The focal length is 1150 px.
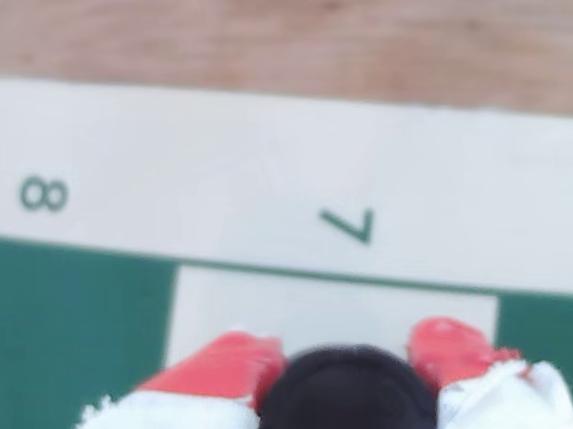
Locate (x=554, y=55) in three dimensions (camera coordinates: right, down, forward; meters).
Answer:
(0.034, -0.020, 0.141)

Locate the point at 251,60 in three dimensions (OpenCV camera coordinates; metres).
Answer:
(-0.005, -0.020, 0.146)

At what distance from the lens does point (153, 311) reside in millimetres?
140

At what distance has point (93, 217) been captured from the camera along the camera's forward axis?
144 mm

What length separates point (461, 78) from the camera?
0.466 feet

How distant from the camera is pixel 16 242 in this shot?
0.474 feet

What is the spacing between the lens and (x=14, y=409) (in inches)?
5.49

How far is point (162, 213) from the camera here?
0.143 meters

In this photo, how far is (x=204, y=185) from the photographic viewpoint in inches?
5.62

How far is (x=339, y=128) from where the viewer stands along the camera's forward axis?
0.467 feet

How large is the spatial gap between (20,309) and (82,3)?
4.2 cm

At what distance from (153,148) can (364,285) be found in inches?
1.26

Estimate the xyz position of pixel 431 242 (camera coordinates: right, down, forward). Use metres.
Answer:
(0.017, 0.003, 0.138)

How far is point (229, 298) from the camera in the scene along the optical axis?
0.139 metres
